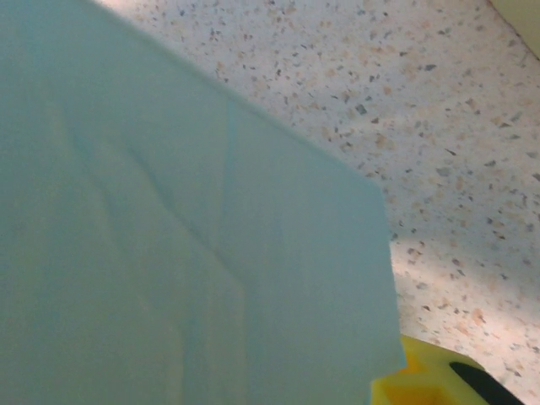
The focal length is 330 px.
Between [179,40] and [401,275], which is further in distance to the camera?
[179,40]

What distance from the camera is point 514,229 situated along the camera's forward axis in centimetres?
10.9

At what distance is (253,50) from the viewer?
0.528ft

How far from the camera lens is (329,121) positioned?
14.2 cm

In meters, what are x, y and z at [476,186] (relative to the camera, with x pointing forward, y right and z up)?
(0.115, 0.072, 0.007)

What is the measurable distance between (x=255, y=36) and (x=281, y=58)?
20mm

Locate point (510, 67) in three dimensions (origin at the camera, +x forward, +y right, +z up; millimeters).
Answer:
(110, 80, 46)

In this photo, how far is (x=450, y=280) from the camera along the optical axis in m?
0.119

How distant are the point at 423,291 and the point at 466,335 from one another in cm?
2.0

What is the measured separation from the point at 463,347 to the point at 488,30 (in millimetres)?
111

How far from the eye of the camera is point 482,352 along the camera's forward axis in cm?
11.4

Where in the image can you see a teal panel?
(186, 235)

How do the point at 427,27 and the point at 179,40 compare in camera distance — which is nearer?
the point at 427,27

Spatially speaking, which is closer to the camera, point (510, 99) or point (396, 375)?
point (396, 375)

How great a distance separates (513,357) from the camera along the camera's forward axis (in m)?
0.109

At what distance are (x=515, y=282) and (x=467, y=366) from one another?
66 millimetres

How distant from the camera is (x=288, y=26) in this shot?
0.151m

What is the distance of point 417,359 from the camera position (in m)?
0.065
